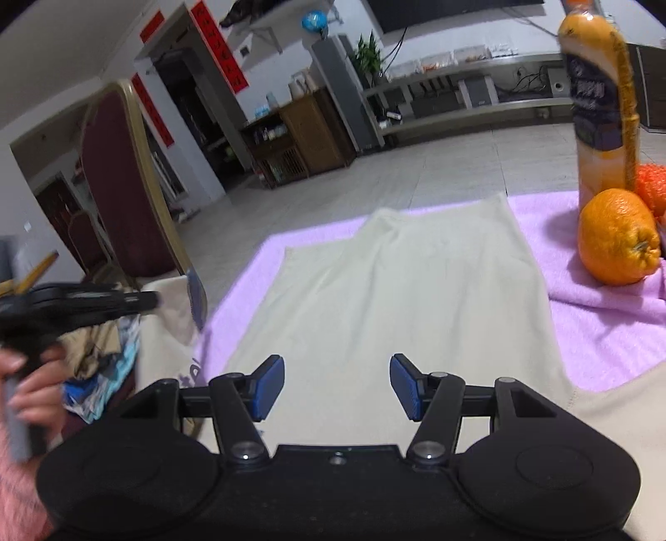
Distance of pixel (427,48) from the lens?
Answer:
65.6 inches
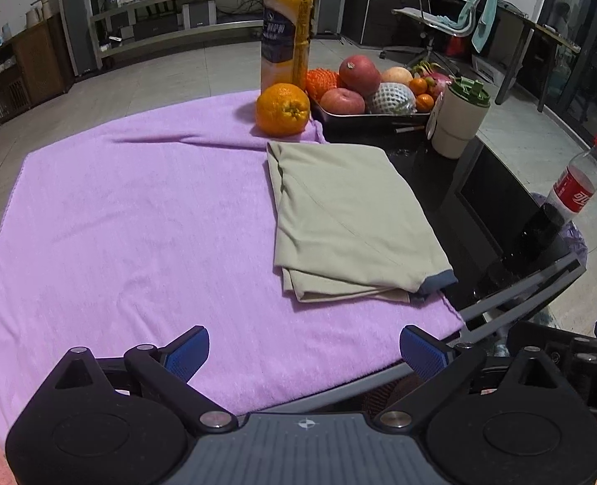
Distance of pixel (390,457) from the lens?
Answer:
1.9 inches
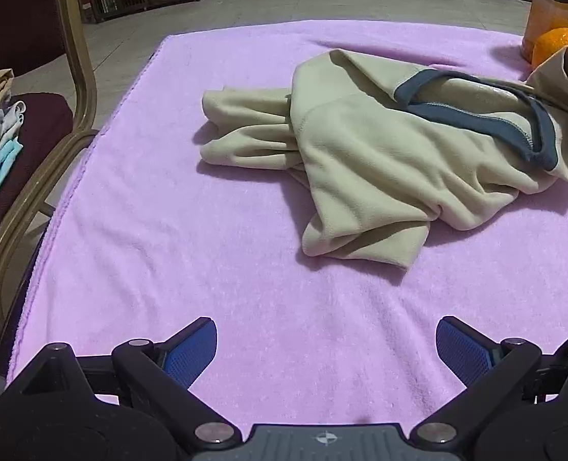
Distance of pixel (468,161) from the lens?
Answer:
10.4 inches
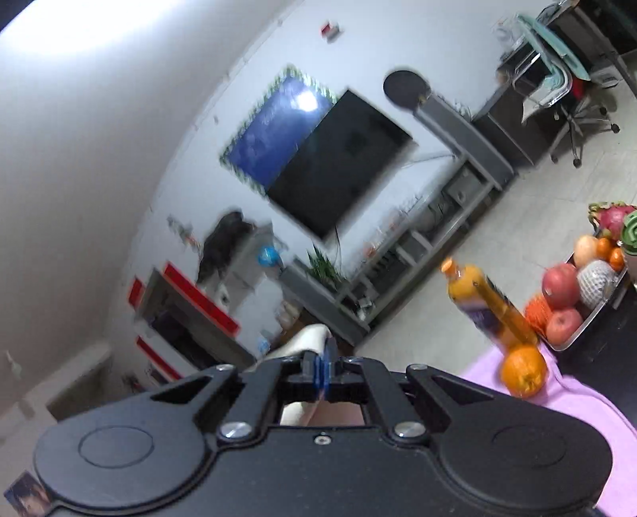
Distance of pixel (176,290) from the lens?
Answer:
127.5 inches
